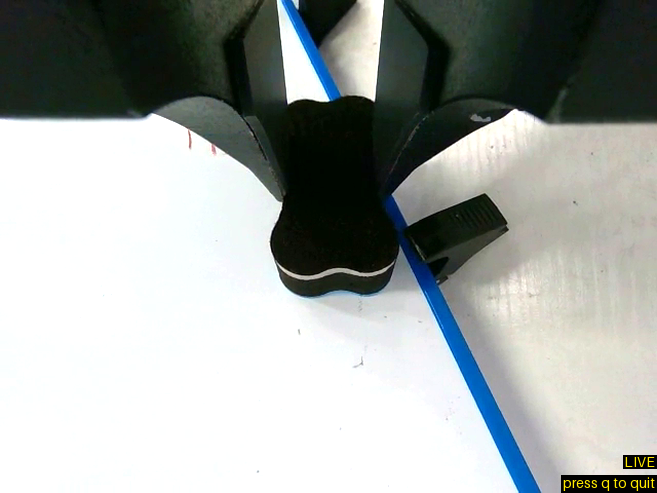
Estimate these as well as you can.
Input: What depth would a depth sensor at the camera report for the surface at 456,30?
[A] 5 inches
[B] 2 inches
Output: [B] 2 inches
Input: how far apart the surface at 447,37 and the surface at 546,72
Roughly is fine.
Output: 1 inch
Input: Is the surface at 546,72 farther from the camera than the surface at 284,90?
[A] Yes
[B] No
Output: [B] No
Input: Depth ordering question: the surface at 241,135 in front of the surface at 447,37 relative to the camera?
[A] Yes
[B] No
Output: [B] No
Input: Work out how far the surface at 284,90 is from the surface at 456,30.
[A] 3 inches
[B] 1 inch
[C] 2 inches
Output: [A] 3 inches
